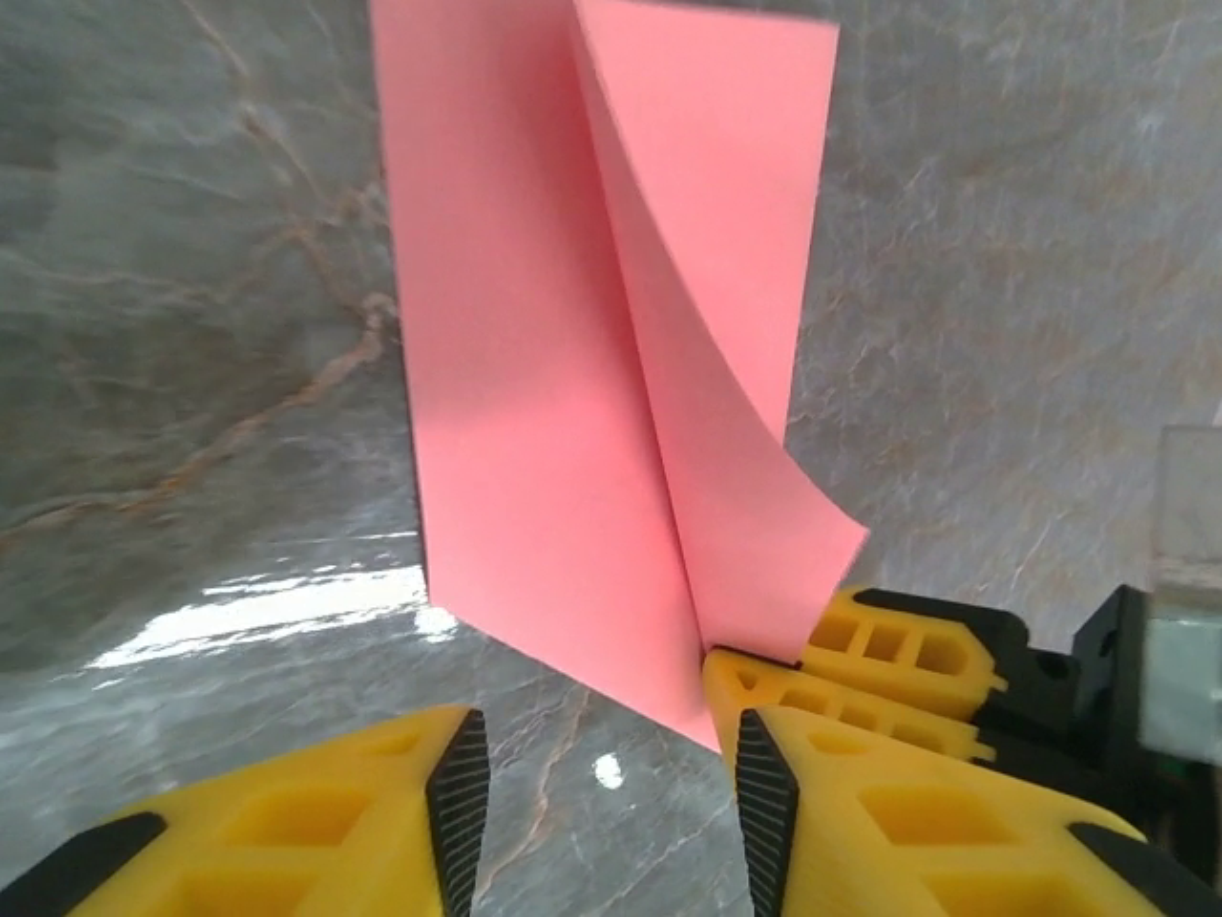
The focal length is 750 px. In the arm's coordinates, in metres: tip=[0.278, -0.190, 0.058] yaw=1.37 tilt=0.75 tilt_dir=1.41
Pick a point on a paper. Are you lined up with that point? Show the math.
Paper: pixel (604, 161)
Spot straight below the gripper: (417, 582)
Error right in the image ≈ 0.043 m
Error up in the image ≈ 0.064 m
Image right, in the arm's axes = (cos(yaw), sin(yaw)) = (cos(1.37), sin(1.37)) = (0.199, 0.980)
Image up, in the arm's axes = (-sin(yaw), cos(yaw)) = (-0.980, 0.199)
Move = error right × image right + error up × image up = 0.043 × (0.199, 0.980) + 0.064 × (-0.980, 0.199) = (-0.054, 0.055) m
Goal = tip + move = (0.278, -0.190) + (-0.054, 0.055) = (0.224, -0.135) m
Distance to move = √((-0.054)² + 0.055²) = 0.077 m
Lined up (within 0.02 m)? 0.077 ≥ 0.02, so no
